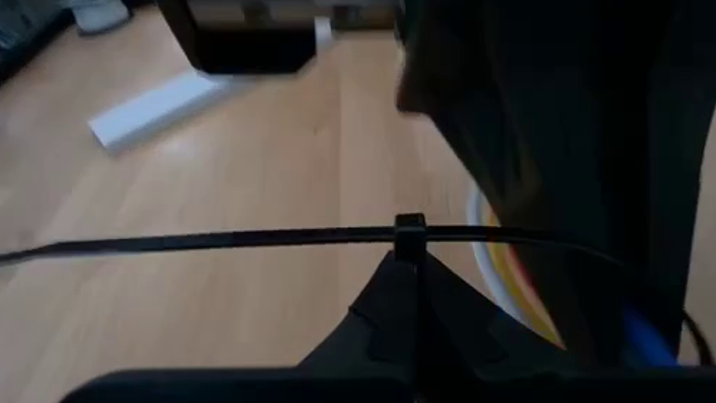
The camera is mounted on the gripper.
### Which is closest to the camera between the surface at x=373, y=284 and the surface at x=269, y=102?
the surface at x=373, y=284

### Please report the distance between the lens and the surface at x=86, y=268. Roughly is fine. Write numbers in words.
nine inches

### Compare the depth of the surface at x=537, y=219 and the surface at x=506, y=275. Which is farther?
the surface at x=506, y=275

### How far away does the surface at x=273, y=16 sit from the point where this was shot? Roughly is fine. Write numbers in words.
five inches

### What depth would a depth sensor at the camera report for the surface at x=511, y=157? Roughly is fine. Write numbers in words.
four inches

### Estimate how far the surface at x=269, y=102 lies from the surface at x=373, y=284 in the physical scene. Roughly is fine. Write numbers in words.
ten inches

